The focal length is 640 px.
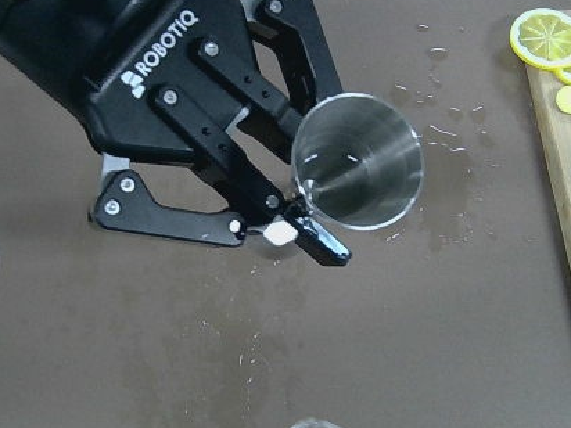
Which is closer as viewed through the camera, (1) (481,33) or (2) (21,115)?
(2) (21,115)

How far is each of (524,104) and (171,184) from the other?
0.975 ft

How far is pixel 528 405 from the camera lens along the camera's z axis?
0.459 m

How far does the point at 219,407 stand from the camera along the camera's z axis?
0.436 metres

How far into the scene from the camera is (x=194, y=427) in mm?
430

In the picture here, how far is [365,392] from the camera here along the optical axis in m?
0.450

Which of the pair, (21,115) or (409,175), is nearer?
(409,175)

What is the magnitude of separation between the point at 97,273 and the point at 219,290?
89mm

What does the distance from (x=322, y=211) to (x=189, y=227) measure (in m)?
0.052

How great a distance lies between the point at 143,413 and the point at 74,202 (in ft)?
0.532

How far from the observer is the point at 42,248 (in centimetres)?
45.8

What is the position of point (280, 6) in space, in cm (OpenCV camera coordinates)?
(-0.2, -8.5, 26.5)

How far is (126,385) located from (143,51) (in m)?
0.268

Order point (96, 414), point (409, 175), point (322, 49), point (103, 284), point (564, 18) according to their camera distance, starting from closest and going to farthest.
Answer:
point (409, 175)
point (322, 49)
point (96, 414)
point (103, 284)
point (564, 18)

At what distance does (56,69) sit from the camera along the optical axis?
0.231 m

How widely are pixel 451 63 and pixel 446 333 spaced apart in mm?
227

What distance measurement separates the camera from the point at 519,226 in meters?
0.503

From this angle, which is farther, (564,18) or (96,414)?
(564,18)

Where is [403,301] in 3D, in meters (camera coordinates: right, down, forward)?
(0.087, 0.065, 0.474)

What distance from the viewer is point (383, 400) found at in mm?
449

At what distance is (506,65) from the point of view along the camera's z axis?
550mm

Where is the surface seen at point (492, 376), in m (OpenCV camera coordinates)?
(0.149, 0.117, 0.463)

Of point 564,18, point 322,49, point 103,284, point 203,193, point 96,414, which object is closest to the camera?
point 322,49
